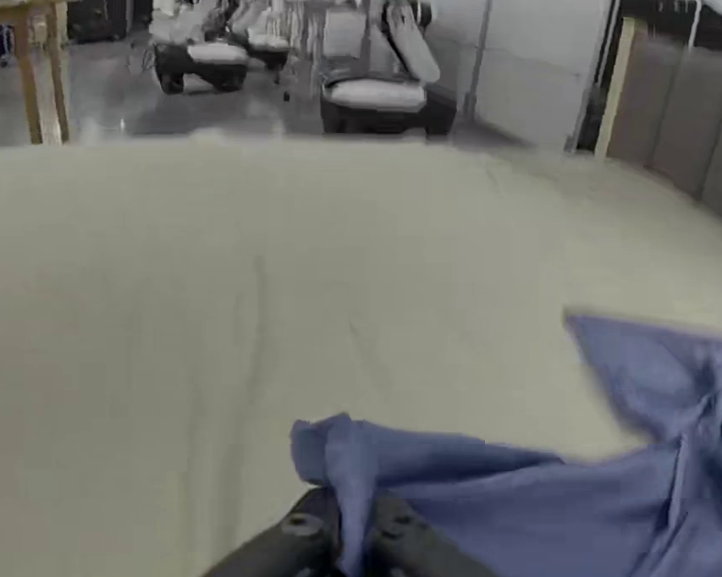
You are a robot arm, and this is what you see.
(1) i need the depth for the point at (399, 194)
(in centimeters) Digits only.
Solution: 69.8
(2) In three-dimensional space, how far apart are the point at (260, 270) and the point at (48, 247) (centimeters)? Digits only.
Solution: 23.7
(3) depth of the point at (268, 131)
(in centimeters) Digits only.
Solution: 260.9
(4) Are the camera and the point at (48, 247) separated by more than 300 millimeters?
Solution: yes
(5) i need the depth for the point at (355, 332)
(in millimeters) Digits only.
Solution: 399
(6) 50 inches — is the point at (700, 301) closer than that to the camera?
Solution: yes
